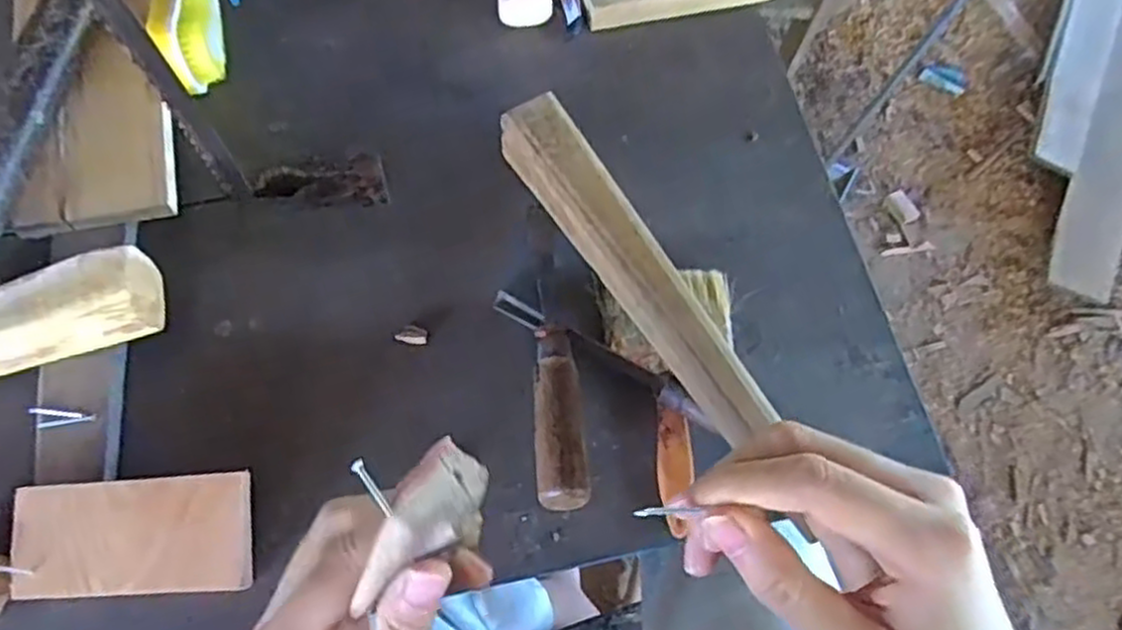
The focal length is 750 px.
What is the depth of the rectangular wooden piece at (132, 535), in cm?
45.2
